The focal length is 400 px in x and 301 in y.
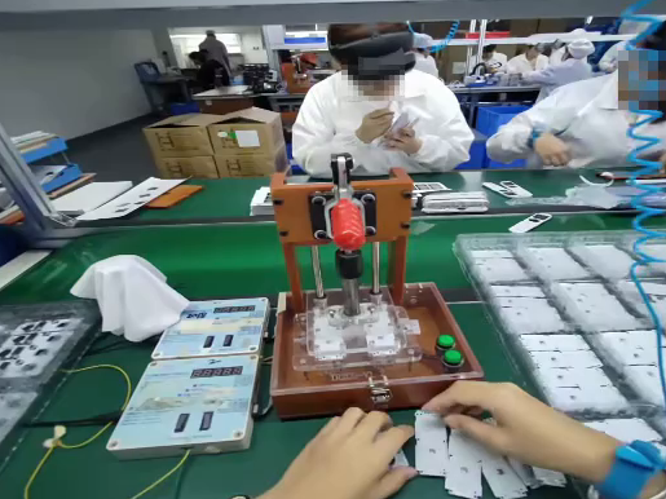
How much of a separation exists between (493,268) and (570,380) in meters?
0.243

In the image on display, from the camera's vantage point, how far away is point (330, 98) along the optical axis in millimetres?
1064

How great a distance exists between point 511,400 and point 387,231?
8.25 inches

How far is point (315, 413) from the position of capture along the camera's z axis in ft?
1.320

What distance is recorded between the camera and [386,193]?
0.350 metres

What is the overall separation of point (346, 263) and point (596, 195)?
2.627 ft

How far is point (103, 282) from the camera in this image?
480mm

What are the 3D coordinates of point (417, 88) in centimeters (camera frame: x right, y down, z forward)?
(22.1, -55.0, 102.0)

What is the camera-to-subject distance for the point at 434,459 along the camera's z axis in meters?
0.342

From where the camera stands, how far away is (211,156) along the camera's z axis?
2.108m

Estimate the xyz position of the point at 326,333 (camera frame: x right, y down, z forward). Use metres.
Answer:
(-0.005, 0.111, 0.402)

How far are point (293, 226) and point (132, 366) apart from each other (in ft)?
1.046

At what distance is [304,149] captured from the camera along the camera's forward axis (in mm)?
1099

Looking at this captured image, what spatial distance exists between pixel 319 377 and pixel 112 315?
10.69 inches

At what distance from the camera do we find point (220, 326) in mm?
506

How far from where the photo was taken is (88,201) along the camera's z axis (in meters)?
1.075

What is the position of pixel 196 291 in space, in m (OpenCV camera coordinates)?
(-0.376, 0.153, 1.154)
